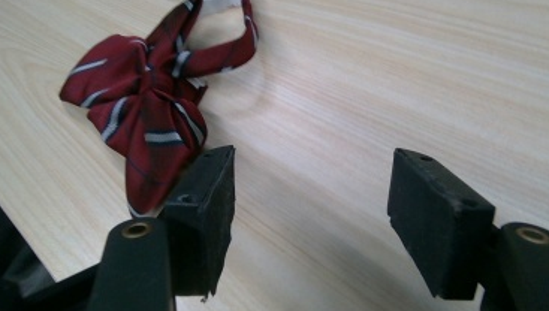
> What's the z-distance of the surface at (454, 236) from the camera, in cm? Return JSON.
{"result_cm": 6.9}
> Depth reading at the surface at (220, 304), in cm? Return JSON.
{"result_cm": 13.4}
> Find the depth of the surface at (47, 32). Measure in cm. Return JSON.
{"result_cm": 26.7}
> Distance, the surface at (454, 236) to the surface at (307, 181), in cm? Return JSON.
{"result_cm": 8.4}
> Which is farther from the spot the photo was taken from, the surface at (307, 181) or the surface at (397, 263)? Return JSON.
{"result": "surface at (307, 181)"}
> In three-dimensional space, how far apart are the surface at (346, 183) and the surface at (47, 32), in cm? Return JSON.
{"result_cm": 27.6}
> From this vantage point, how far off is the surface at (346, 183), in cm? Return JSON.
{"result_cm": 14.5}
